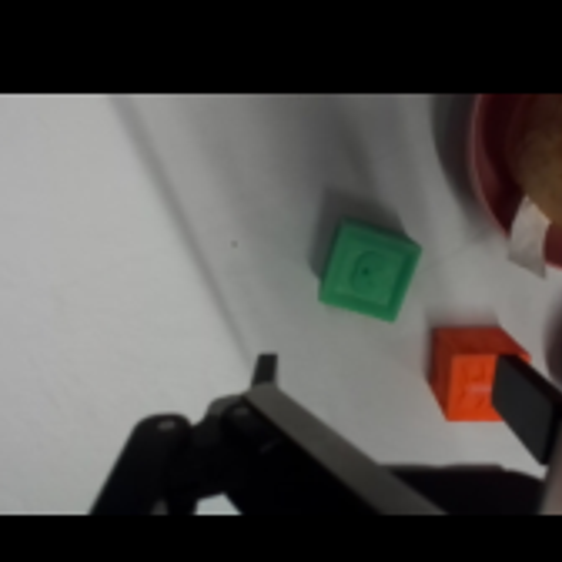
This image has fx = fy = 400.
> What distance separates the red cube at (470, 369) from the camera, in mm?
280 mm
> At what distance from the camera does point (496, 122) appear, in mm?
281 mm
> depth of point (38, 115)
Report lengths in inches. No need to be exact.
13 in
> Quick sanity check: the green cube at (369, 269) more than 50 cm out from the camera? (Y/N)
N
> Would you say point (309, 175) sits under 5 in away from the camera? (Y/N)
N
